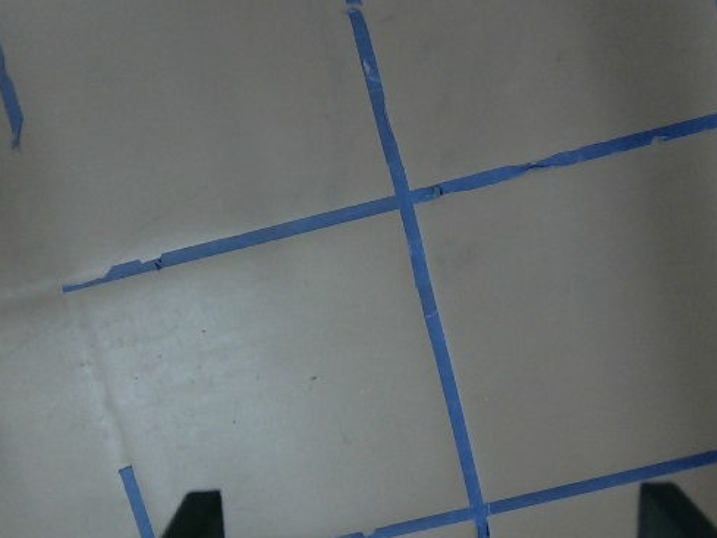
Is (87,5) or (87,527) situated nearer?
(87,5)

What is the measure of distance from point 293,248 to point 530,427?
8.48 inches

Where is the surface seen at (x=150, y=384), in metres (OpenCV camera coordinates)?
(-0.151, 0.084, 0.500)

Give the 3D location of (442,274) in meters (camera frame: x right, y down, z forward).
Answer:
(0.059, 0.004, 0.480)

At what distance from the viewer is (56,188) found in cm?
47.7

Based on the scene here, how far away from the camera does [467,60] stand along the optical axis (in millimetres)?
454

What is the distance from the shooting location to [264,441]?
1.659 feet

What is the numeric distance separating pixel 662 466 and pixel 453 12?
0.359 m

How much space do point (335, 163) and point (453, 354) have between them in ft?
0.524

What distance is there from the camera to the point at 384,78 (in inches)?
18.03

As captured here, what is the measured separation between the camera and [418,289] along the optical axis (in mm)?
482

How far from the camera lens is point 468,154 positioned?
0.465m

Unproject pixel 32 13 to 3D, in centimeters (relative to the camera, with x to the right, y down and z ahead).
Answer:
(-21.8, -17.1, 45.8)

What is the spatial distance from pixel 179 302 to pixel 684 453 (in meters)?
0.383

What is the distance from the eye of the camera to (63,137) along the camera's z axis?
471 mm

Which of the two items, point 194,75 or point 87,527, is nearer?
point 194,75

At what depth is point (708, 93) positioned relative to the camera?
45.3cm

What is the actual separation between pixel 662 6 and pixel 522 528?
383 mm

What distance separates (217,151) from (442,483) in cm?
29.0

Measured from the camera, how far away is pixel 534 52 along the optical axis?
0.452 meters
